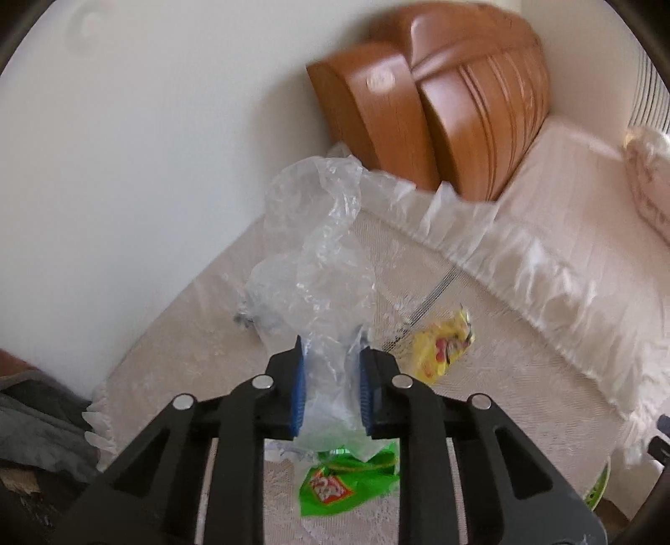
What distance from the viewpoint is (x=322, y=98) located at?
31.4cm

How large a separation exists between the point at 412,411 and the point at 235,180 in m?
0.38

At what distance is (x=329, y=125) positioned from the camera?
35.8cm

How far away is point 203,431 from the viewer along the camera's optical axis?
0.06 meters

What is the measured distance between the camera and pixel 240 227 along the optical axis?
0.40 meters

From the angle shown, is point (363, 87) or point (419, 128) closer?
point (363, 87)

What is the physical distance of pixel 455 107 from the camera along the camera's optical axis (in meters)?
0.36

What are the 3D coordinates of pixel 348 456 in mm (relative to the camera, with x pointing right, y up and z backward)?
(12, -116, -134)

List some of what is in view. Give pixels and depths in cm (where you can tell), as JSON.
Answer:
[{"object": "yellow wrapper", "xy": [444, 348], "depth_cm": 19.9}, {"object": "lace-covered worktop", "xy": [525, 398]}, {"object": "crumpled clear plastic bag", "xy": [318, 252]}, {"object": "green snack wrapper", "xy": [344, 482], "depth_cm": 12.4}]

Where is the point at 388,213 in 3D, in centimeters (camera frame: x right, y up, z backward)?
(7.5, 7.8, -32.2)

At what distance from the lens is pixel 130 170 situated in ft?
0.80

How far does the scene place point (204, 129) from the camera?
0.922ft

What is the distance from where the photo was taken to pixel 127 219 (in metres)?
0.27

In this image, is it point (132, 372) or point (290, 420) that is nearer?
point (290, 420)

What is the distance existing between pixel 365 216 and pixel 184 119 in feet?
0.93

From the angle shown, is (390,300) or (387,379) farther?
(390,300)

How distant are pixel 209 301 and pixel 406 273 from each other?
0.27 m

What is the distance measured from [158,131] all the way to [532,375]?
19.93 inches
